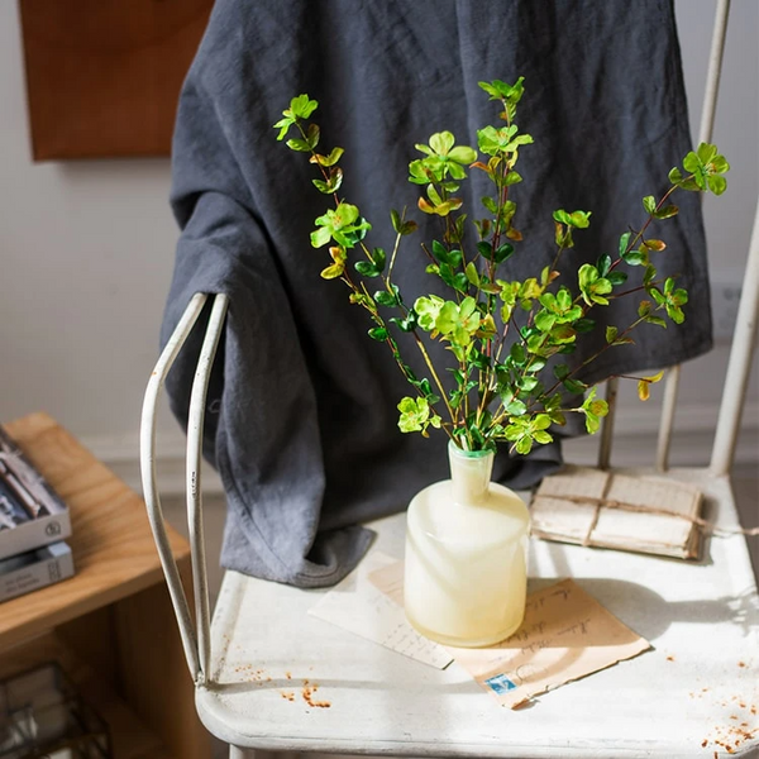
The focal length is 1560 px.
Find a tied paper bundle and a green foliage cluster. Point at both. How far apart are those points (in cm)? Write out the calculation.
Tied paper bundle: at (619, 512), depth ≈ 116.6 cm
Green foliage cluster: at (480, 286), depth ≈ 92.7 cm
Difference across the image ≈ 19.5 cm
Depth difference = 116.6 - 92.7 = 23.9 cm
Total distance = √(difference across the image² + depth difference²) = √(19.5² + 23.9²) = 30.8 cm
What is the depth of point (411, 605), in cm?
105.7
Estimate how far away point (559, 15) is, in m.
1.10
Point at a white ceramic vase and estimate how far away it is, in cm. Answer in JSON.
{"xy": [467, 557], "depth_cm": 101.1}
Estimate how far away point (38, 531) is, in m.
1.14
